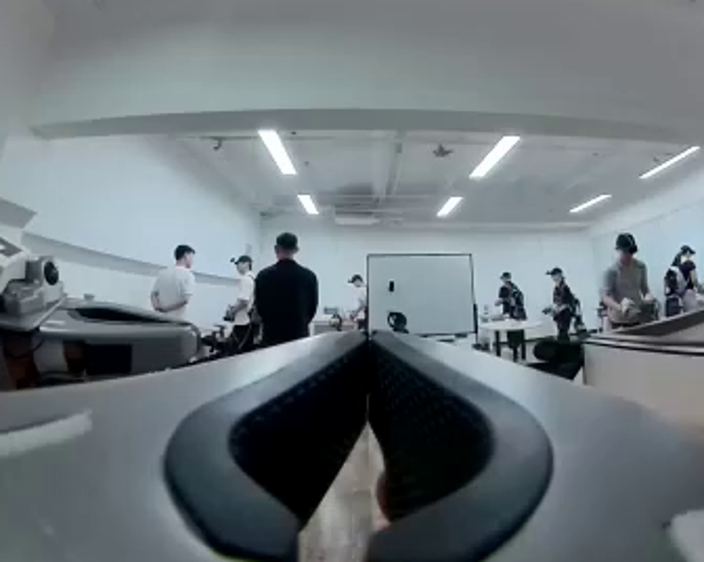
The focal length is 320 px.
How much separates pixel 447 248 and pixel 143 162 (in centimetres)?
497.2

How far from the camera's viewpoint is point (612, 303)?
2662 millimetres

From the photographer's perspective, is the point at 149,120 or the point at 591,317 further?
the point at 591,317

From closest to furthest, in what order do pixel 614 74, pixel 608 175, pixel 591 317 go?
pixel 614 74 → pixel 608 175 → pixel 591 317

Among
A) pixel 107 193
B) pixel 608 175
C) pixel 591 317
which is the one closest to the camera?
pixel 107 193

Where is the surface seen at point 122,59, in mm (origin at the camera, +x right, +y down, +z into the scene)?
(-1503, -1267, 1442)

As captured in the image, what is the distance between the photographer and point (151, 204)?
355.0cm

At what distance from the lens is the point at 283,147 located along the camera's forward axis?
345.6 cm

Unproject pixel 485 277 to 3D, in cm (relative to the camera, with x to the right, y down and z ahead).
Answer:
(241.0, 1.8, 560.3)

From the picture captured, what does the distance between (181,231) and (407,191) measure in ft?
12.22

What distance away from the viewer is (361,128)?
1569 mm

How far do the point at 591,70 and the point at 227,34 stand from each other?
224.7 cm

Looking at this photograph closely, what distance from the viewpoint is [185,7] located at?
1.43m

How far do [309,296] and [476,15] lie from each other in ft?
7.62

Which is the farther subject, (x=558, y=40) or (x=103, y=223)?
(x=103, y=223)

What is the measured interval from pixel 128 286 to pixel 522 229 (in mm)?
6358

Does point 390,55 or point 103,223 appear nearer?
point 390,55

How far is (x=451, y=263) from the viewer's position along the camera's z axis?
141.12 inches

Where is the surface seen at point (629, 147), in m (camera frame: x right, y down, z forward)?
(4.760, -1.953, 3.944)

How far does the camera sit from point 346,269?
5727 millimetres

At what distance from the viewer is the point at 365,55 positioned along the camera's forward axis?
54.12 inches

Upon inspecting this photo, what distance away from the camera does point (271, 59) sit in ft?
4.58

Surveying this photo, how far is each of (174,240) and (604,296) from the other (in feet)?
17.07
